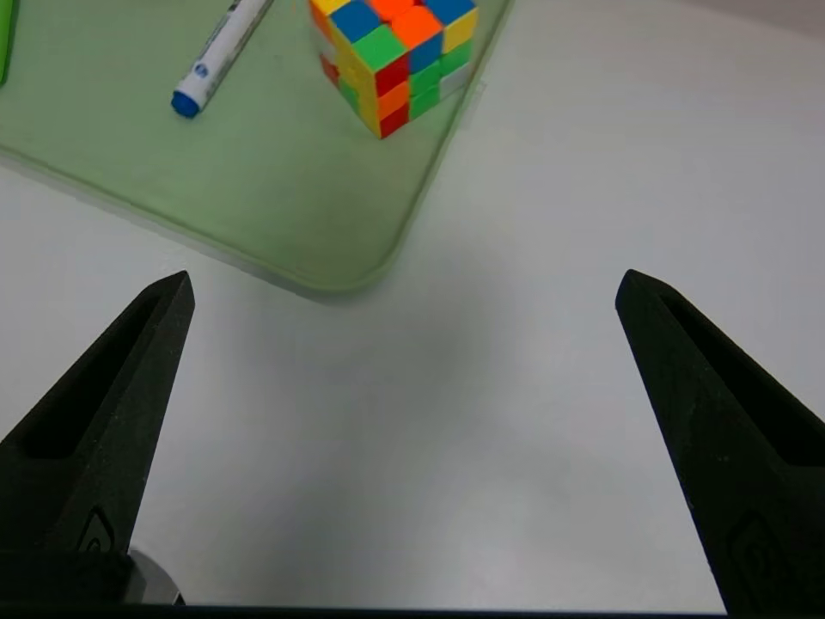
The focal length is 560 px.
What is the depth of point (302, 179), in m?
0.288
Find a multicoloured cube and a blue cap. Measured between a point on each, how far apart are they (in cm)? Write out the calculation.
Multicoloured cube: pixel (394, 44), depth ≈ 23.6 cm
Blue cap: pixel (184, 104), depth ≈ 28.8 cm
Difference in the image plane ≈ 10.5 cm
Depth difference = 28.8 - 23.6 = 5.2 cm
Straight-line distance = √(difference in the image plane² + depth difference²) = √(10.5² + 5.2²) = 11.7 cm
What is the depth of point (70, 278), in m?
0.289
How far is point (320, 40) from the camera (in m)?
0.271
